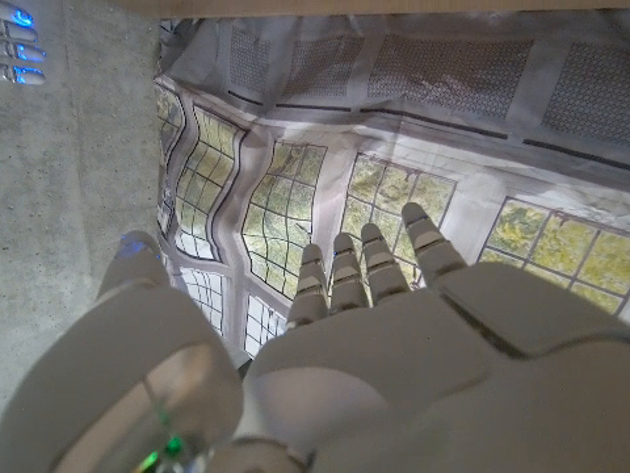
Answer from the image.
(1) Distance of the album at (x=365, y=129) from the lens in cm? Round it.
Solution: album not visible
